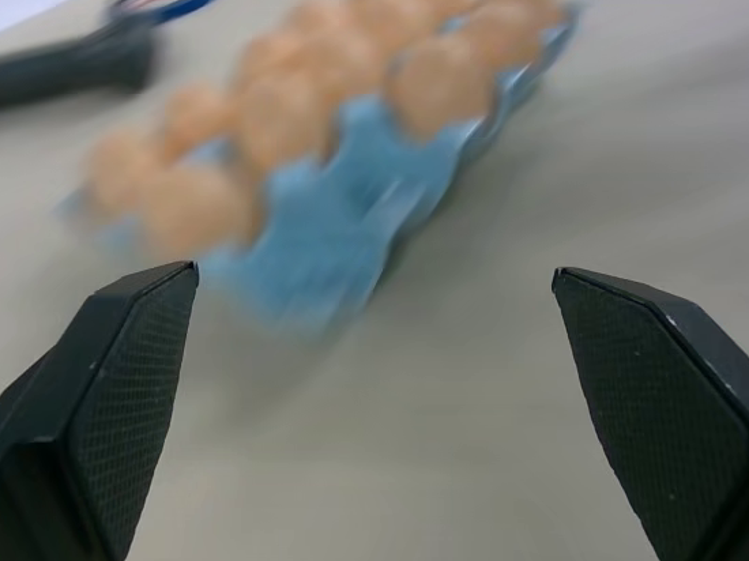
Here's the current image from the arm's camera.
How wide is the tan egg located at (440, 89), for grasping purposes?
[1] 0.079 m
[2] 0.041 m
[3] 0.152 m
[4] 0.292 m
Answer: 2
